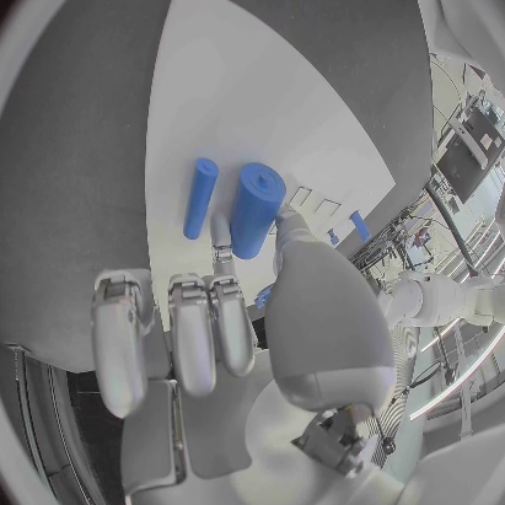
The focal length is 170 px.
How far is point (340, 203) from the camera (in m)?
0.215
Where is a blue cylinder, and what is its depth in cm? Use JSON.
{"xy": [207, 172], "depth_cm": 9.3}
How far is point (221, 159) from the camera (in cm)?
10.0
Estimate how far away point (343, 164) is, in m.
0.153
